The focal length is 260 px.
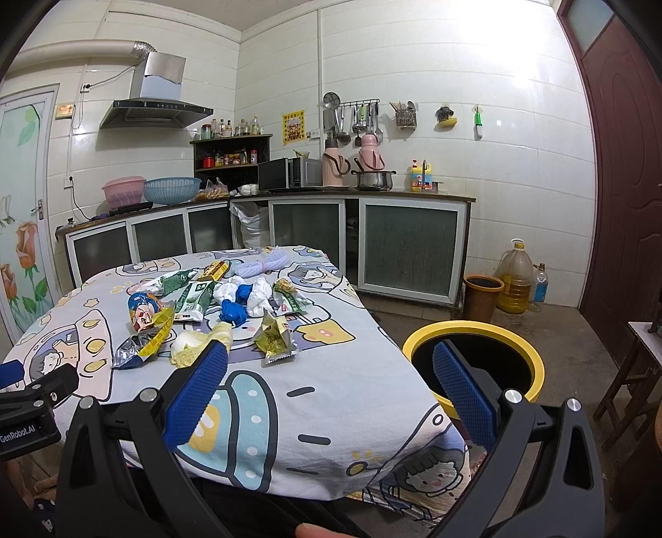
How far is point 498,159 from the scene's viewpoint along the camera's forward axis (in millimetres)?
1433

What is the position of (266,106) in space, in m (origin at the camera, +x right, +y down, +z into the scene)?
(-0.665, -1.685, 2.183)

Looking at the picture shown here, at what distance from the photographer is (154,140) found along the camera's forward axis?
1.68 metres

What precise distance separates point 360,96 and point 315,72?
55.6 cm

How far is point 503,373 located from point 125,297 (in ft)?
2.92

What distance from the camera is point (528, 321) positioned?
1309mm

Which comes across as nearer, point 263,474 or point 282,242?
point 263,474

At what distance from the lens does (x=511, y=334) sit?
1.371 feet

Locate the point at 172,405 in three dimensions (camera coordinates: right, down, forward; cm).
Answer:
(-5.1, 4.4, 6.2)

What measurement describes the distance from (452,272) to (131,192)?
212.0 centimetres

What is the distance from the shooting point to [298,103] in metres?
2.02

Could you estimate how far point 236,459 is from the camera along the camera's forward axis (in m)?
0.18

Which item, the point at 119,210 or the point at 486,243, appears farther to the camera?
the point at 486,243

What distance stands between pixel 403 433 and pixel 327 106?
2.30 m

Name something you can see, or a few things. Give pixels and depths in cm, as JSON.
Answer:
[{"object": "yellow-rimmed bin", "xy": [474, 331], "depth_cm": 47.1}]

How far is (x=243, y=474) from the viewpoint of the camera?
16.8cm

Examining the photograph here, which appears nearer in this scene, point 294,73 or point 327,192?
point 327,192

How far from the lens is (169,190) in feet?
5.05
